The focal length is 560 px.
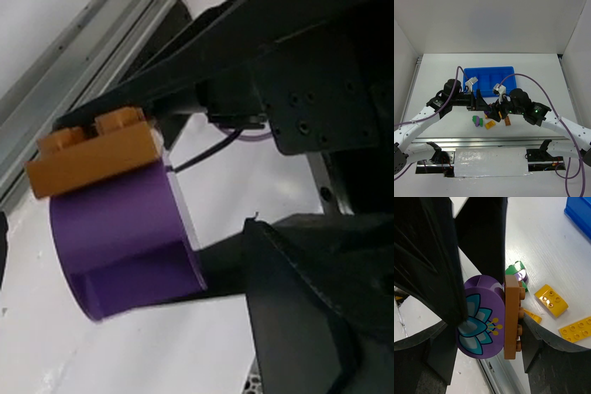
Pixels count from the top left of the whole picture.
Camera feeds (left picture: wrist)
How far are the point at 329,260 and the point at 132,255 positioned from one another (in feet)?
0.18

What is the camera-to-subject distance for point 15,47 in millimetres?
401

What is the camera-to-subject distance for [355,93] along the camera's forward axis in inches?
6.62

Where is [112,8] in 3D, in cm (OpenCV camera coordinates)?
(-8.0, -18.0, 51.2)

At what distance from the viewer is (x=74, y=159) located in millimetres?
132

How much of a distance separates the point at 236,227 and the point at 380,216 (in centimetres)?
59.3

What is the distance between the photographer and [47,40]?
16.93 inches

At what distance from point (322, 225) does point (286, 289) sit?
72mm

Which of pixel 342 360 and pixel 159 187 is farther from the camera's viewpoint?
pixel 159 187

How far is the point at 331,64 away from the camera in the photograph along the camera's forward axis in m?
0.17

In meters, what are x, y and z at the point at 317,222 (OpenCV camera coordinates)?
(0.037, 0.008, 0.176)

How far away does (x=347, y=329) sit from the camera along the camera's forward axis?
78 millimetres

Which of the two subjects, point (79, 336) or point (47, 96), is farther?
point (79, 336)

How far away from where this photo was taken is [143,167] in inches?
5.34

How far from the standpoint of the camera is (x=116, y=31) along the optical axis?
520 millimetres

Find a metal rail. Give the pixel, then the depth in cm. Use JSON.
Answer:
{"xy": [74, 62], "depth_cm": 46.8}

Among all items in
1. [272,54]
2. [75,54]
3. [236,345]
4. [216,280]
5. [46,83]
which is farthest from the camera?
[236,345]

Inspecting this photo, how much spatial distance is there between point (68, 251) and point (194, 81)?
5.7 cm
